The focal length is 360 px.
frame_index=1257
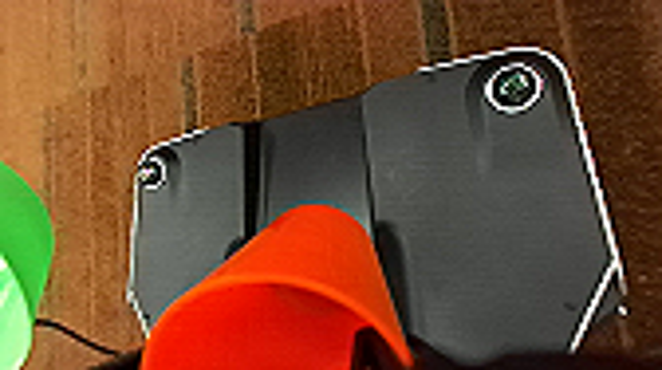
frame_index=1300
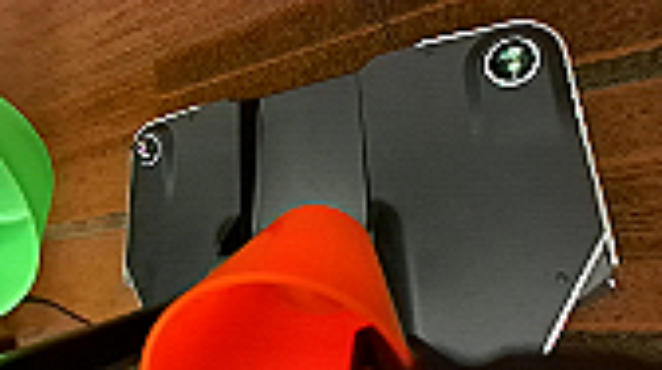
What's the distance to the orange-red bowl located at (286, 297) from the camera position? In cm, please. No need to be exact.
14

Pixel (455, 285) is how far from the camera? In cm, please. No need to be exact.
38

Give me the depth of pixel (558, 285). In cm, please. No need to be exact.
35

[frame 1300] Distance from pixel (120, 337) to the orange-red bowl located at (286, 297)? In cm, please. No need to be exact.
6

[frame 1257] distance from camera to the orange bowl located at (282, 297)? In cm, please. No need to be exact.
14

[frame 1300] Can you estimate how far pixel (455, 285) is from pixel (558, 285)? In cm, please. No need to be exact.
10

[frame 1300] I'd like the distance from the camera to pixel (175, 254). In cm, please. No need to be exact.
55

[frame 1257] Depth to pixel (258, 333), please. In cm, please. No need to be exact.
13

